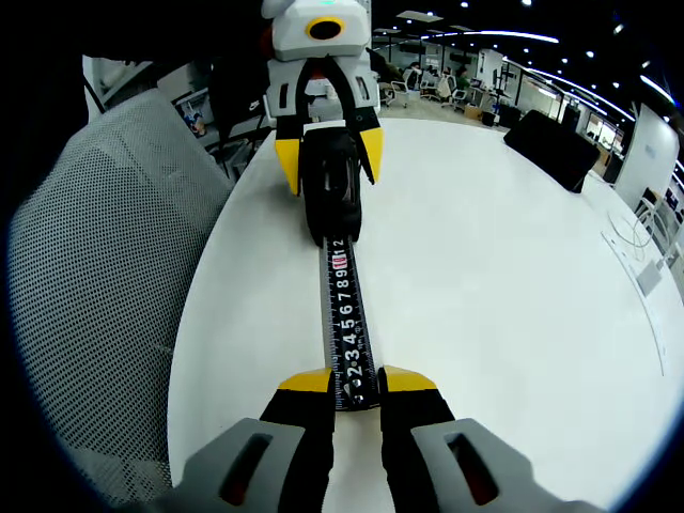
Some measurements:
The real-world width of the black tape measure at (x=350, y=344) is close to 2 centimetres.
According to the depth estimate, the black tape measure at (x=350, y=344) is 13 centimetres from the camera.
